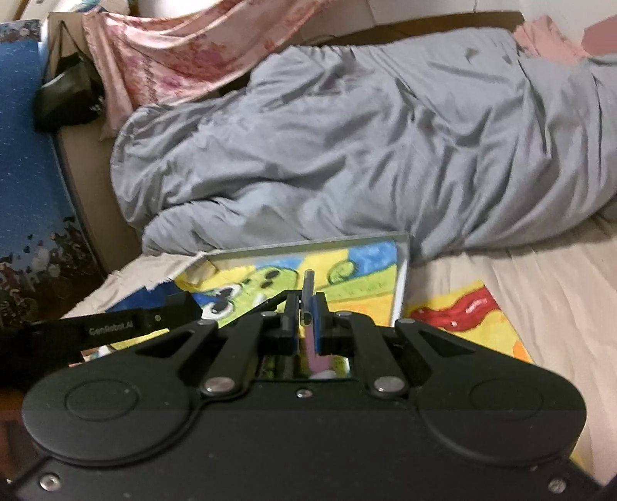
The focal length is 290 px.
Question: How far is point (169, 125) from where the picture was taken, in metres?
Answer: 0.747 metres from the camera.

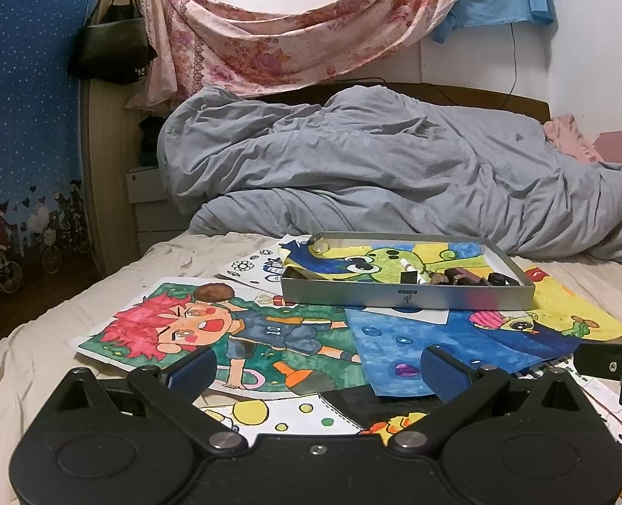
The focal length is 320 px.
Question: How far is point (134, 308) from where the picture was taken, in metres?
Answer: 0.394 metres from the camera.

